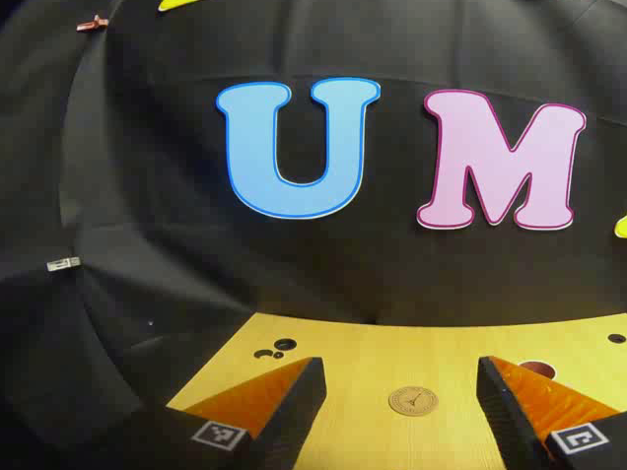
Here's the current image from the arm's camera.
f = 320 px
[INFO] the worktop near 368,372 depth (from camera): 22.9 inches
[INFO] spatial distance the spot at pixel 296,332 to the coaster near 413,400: 13.6 inches
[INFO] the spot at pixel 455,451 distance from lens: 13.5 inches
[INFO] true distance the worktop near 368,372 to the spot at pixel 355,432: 6.8 inches
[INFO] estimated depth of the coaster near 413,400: 19.2 inches
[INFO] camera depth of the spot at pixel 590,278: 21.5 inches
